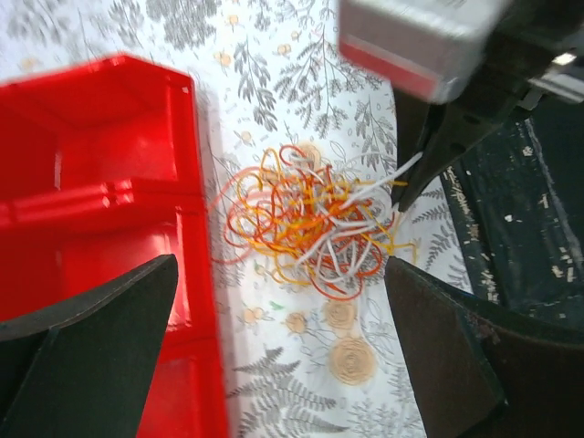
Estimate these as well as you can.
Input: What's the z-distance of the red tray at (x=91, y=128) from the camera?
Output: 37.7 centimeters
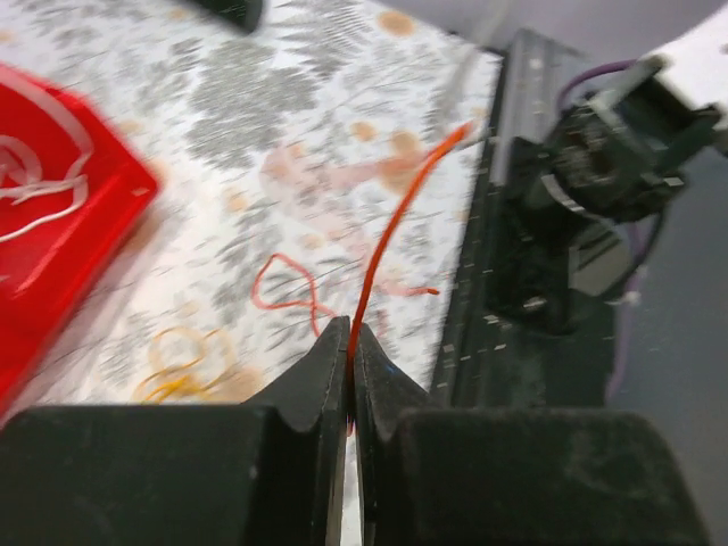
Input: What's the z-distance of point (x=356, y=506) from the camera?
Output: 6.2 centimeters
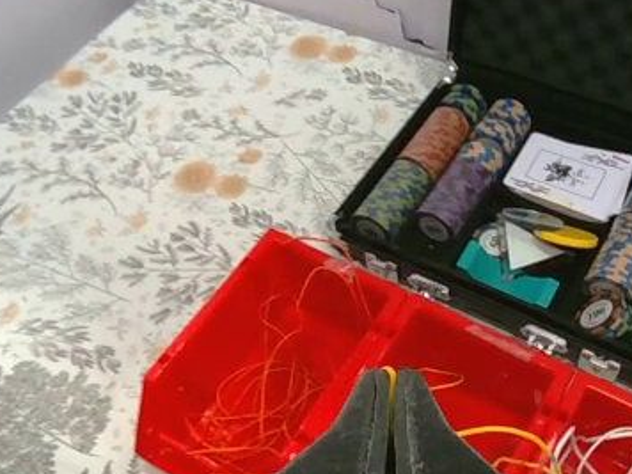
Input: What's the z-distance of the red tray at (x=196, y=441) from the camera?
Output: 50.4 centimeters
